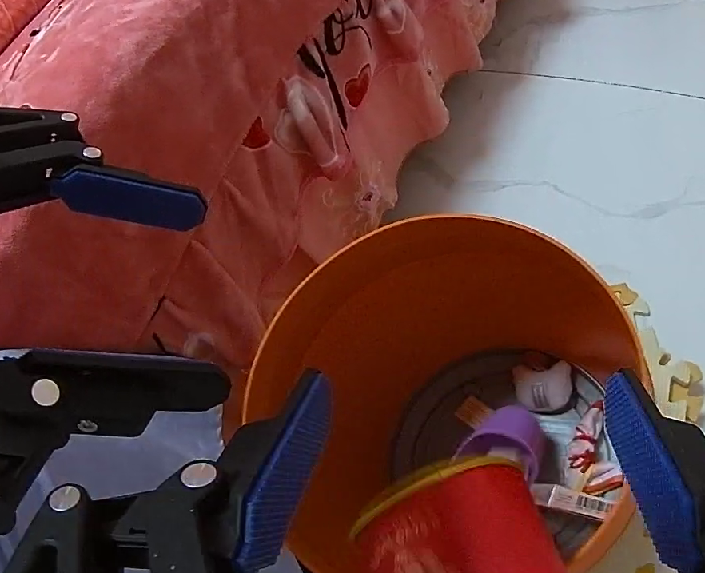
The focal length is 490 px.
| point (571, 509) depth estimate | 0.371m |
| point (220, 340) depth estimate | 0.478m |
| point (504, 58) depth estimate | 0.843m |
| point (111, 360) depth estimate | 0.113m |
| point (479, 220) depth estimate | 0.258m |
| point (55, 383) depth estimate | 0.101m |
